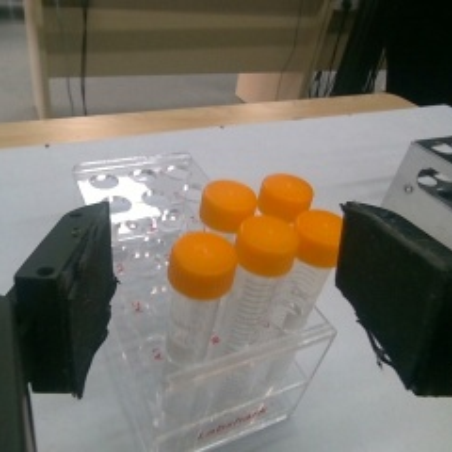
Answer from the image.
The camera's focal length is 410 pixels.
If the robot exchanged the positions of the orange-capped tube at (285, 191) and the orange cap at (202, 264), would the orange cap at (202, 264) appear on the left or right of the orange-capped tube? Right
If the photo is rotated 90 degrees clockwise, which ends up farther left: the orange cap at (202, 264) or the orange-capped tube? The orange cap
Which way would a fan aimed from the orange-capped tube at the orange cap at (202, 264) push the air, left or right as seen by the camera? Left
